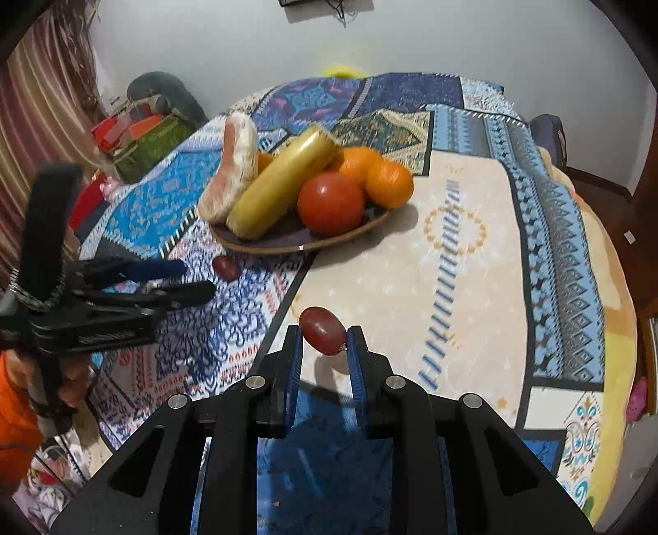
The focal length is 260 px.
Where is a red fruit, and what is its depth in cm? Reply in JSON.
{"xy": [330, 201], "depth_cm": 17.4}
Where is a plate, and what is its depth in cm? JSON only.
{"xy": [288, 236], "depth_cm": 21.2}
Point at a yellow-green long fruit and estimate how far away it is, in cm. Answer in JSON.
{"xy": [272, 194], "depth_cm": 18.5}
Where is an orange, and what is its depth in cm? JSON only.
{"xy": [389, 184], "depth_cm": 17.2}
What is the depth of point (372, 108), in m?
0.378
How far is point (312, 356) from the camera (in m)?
0.154
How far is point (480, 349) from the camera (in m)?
0.130
